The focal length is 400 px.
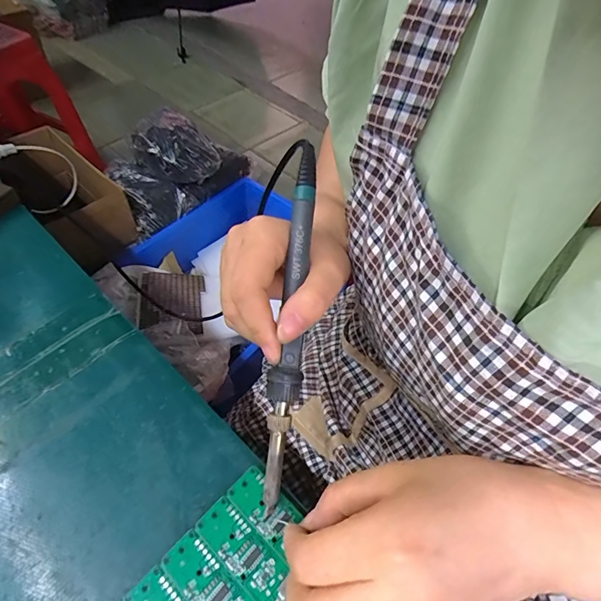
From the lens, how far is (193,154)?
101.3 centimetres

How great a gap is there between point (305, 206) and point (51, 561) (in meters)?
0.230

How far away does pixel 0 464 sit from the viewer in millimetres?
231

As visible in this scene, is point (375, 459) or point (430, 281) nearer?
point (430, 281)

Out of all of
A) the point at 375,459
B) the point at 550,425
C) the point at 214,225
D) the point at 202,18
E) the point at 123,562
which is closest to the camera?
the point at 550,425

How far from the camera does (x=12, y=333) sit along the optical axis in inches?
11.03

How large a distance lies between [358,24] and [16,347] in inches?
11.67

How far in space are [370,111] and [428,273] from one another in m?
0.085

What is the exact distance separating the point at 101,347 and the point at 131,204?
0.795 m

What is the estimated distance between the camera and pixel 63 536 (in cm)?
21.4

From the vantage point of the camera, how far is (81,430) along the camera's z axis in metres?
0.246

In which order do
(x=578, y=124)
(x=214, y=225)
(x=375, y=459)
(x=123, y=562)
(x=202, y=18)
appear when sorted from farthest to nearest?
(x=202, y=18) > (x=214, y=225) > (x=375, y=459) > (x=123, y=562) > (x=578, y=124)

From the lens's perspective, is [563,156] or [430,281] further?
[430,281]

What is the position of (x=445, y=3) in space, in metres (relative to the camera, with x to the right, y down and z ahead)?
(0.064, -0.131, 0.176)

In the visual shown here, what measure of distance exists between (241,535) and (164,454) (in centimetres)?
6.8

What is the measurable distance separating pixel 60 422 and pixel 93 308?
0.279 ft

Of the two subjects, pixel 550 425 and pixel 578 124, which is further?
pixel 550 425

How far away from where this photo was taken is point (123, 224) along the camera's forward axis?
979mm

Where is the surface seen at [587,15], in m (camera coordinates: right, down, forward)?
(0.089, -0.088, 0.124)

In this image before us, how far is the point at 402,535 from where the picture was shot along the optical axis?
0.150 meters

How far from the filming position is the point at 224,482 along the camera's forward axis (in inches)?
9.32

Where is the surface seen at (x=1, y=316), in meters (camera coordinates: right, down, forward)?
(-0.216, 0.011, 0.289)

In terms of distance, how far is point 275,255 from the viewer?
0.214m
